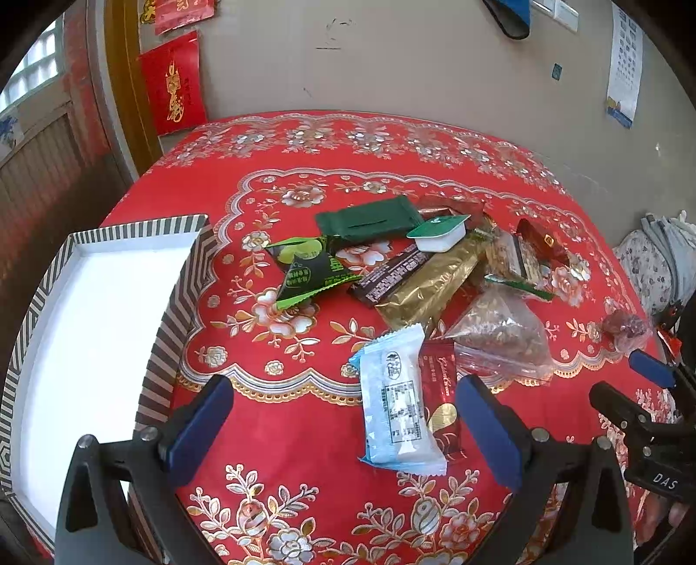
Operator: Depth check: is the spot at (313, 521) in front of the spot at (232, 285) from the camera's point of view? Write 1 for yes and 0 for no.
Robot: 1
Operator: What distance is the spot at (237, 412) from the camera at? Report lengths in inches.
Robot: 5.9
Operator: Estimate how far from the lens the spot at (318, 300) is. Report lengths in inches.
Robot: 7.9
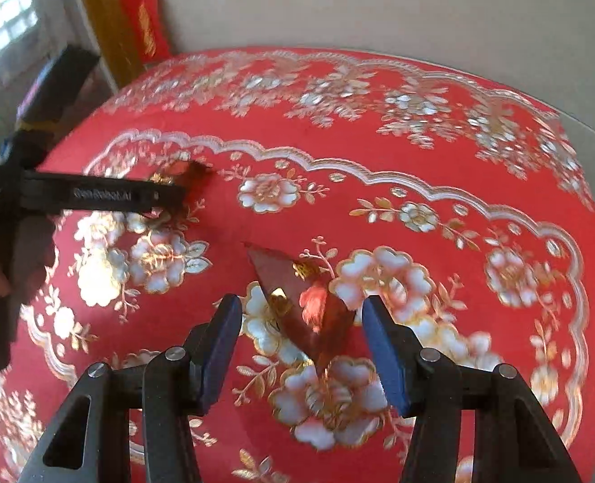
Operator: Depth check: is the spot at (233, 175) in front of the spot at (276, 48) from the camera's point of view? Write 1 for yes and 0 for no.
Robot: 1
Operator: What distance is the spot at (159, 281) from the camera at? Report lengths in inches.
Robot: 7.3
Operator: Estimate how far from the lens the spot at (290, 61) is. Report lengths in inches.
Robot: 15.0
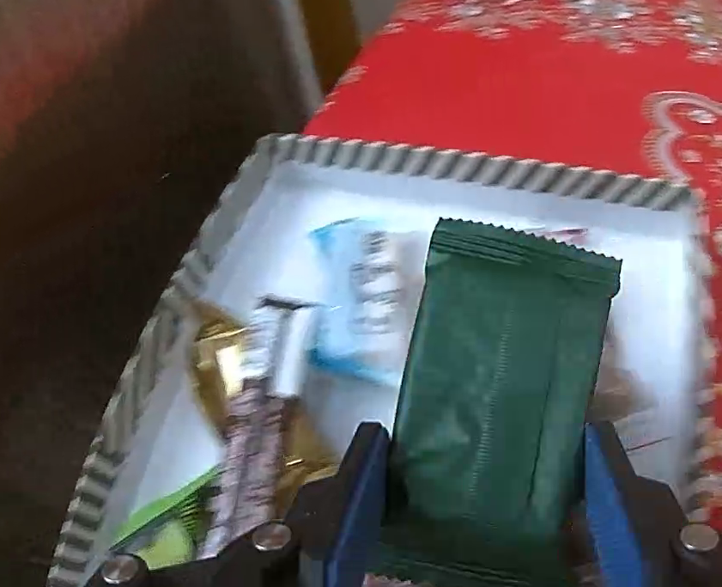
Operator: Depth check: is the spot at (173, 199) in front of the spot at (215, 363) from the camera's point of view? Write 1 for yes and 0 for no.
Robot: 0
Operator: What distance is the spot at (153, 218) from the camera at? Report lengths in inches.
Robot: 20.2
Operator: Estimate how far from the lens the spot at (717, 535) is. Report lengths in inches.
Robot: 2.5
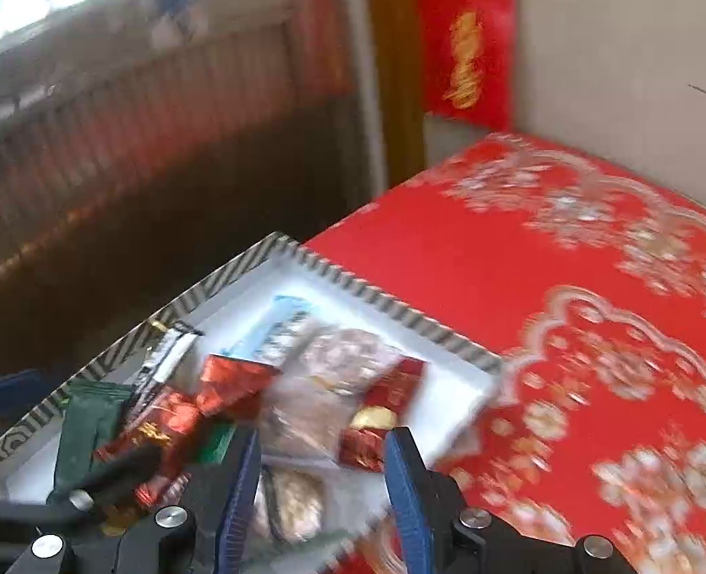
Operator: Depth check: is the spot at (365, 79) in front of the spot at (106, 156) from the camera's point of view? Write 1 for yes and 0 for no.
Robot: 0
Operator: What distance is the spot at (246, 137) from the camera at? Report lengths in inches.
Robot: 21.9
Operator: Estimate how far from the lens the spot at (511, 536) is. Report lengths in inches.
Robot: 2.7
